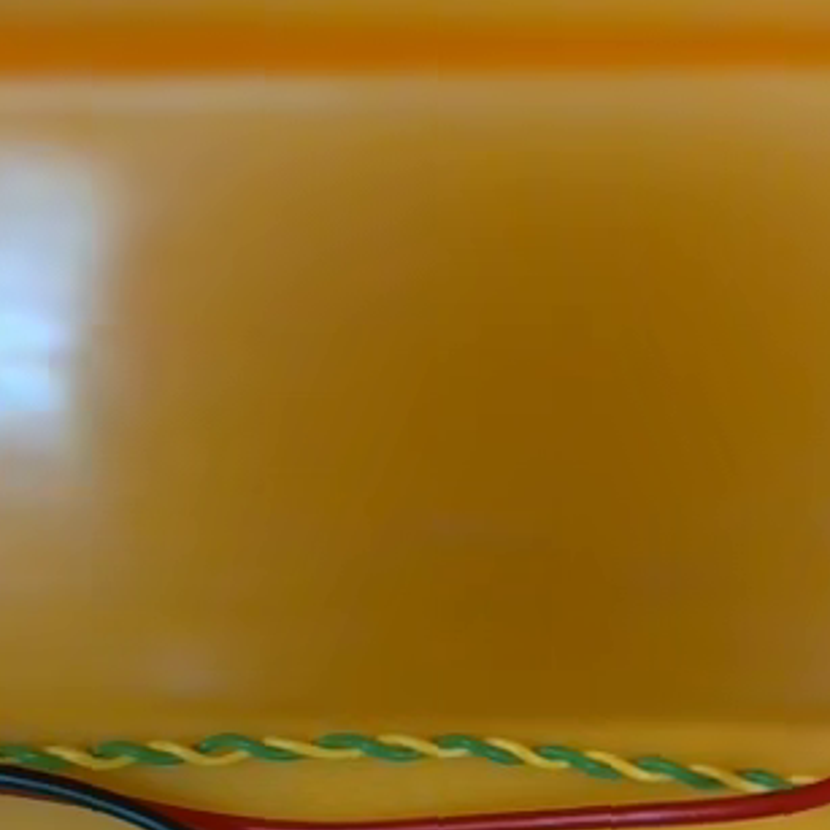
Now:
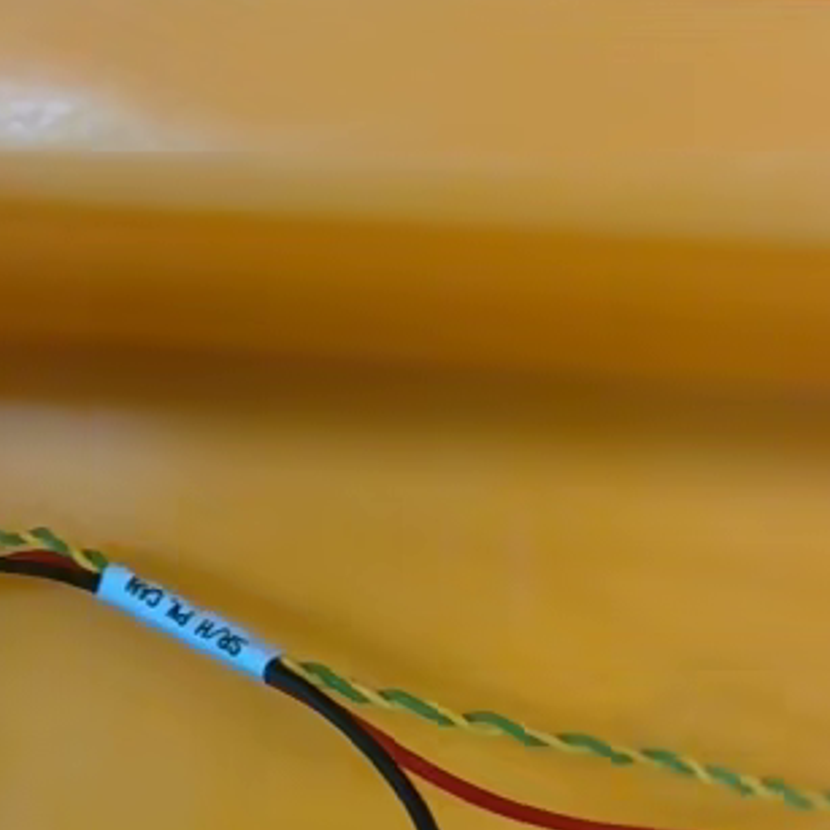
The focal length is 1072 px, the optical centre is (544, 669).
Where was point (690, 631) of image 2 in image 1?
out of view
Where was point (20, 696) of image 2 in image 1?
out of view
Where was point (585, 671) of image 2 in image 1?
out of view
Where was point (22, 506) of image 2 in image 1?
out of view
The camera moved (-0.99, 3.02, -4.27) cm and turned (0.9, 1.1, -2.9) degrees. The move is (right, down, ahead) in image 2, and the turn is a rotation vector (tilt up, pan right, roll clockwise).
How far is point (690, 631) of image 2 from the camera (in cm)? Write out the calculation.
In image 1: out of view, so can't triangulate
Estimated depth ~ 13.9 cm
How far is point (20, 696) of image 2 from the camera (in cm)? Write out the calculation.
In image 1: out of view, so can't triangulate
Estimated depth ~ 14.3 cm
